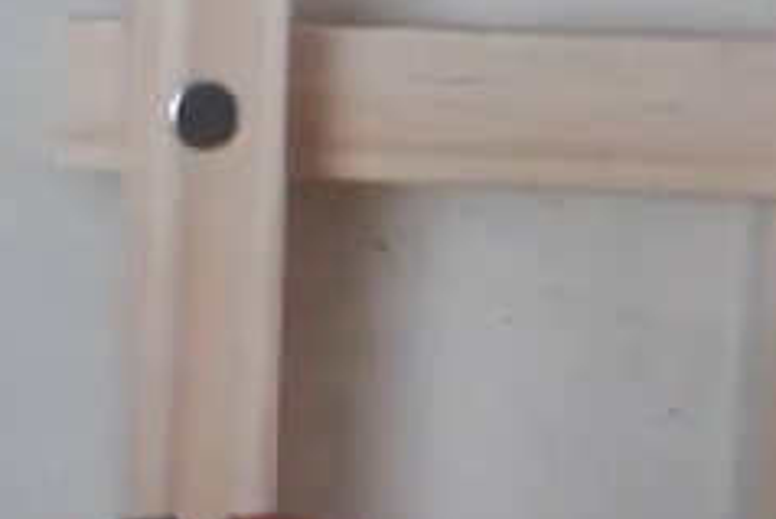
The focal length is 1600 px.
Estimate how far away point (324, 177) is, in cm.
18.6
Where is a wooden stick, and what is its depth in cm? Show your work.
Pixel: (396, 106)
Edges: (672, 195), (679, 42)
Span in pixels = √((679 - 672)² + (195 - 42)²) = 153 px
Real span ≈ 1.7 cm
Distance = focal length × real span / span in pixels = 1600 × 1.7 / 153 = 17.8 cm
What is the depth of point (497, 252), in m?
0.20
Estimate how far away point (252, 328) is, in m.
0.18
